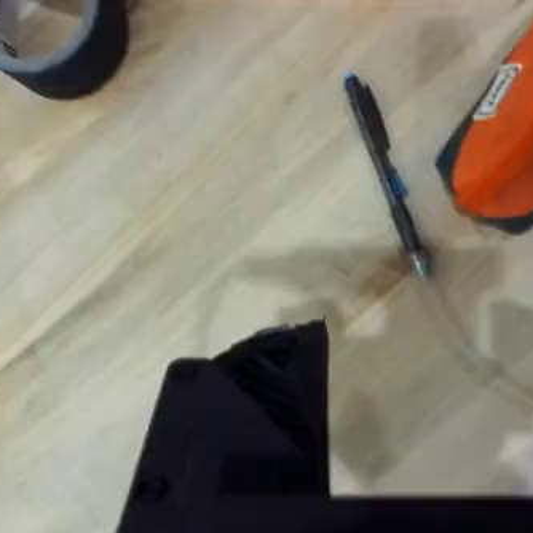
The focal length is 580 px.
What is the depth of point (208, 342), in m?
0.40
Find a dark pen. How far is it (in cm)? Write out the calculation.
Position in the image: (359, 94)
Endpoints: (353, 74), (426, 278)
Size in the image = √((426 − 353)² + (278 − 74)²) = 217 px
Physical size ≈ 14.7 cm
Depth = focal length × physical size / size in the image = 580 × 14.7 / 217 = 39.3 cm
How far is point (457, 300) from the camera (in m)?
0.39
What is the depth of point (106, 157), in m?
0.41
